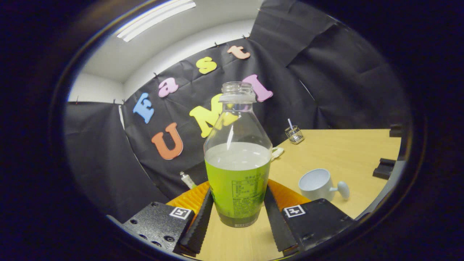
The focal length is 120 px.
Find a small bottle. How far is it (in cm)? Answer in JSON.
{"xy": [237, 147], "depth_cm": 9.1}
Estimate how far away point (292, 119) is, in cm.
87.8
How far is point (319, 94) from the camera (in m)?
0.776
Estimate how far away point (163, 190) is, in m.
0.808
